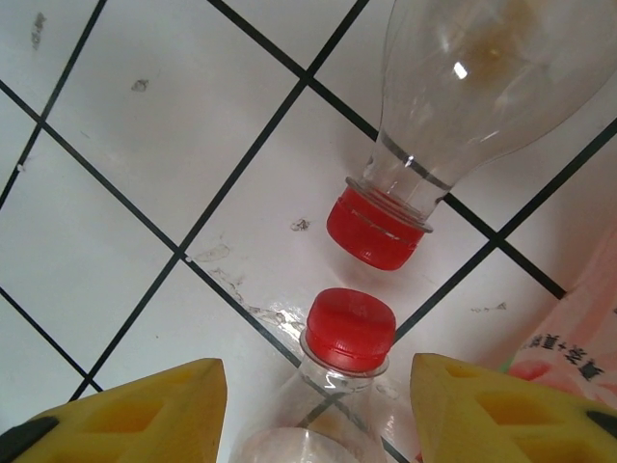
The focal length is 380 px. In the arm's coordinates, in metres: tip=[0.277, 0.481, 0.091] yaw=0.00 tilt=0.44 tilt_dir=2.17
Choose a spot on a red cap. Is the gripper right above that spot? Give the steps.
Red cap: pixel (350, 323)
Where the gripper would land: (339, 332)
Offset right in the picture ≈ 0.003 m
Offset up in the picture ≈ 0.002 m
Picture right, in the arm's axes = (cos(yaw), sin(yaw)) = (cos(0.00), sin(0.00)) = (1.000, 0.000)
Picture up, in the arm's axes = (-sin(yaw), cos(yaw)) = (0.000, 1.000)
Move = offset right × picture right + offset up × picture up = 0.003 × (1.000, 0.000) + 0.002 × (0.000, 1.000) = (0.003, 0.002) m
Goal = tip + move = (0.277, 0.481) + (0.003, 0.002) = (0.280, 0.483) m
Distance to move = √(0.003² + 0.002²) = 0.004 m
Lined up (within 0.02 m)? 0.004 < 0.02, so yes
